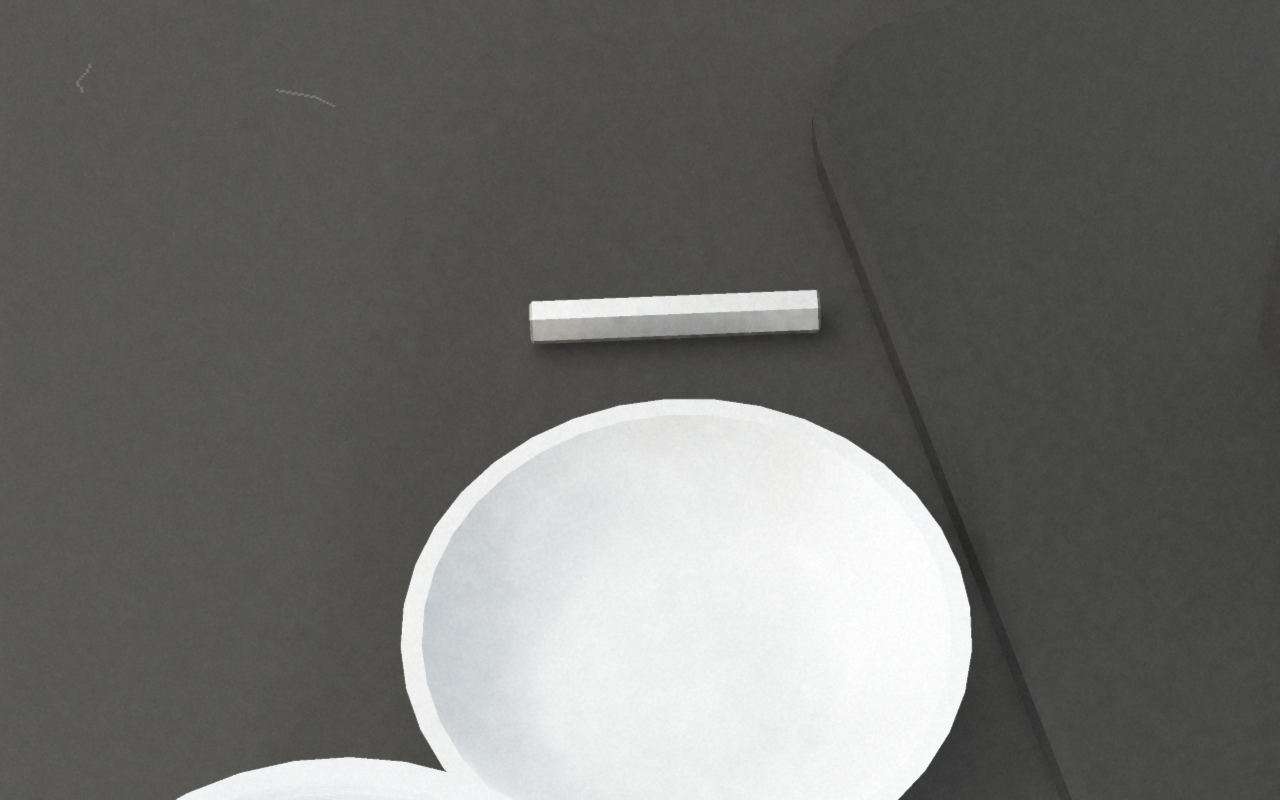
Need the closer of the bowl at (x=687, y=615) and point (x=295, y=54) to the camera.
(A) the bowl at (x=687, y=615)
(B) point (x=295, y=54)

A

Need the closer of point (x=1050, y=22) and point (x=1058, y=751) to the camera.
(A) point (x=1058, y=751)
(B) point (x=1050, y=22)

A

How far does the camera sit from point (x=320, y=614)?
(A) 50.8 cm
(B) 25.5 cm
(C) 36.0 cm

A

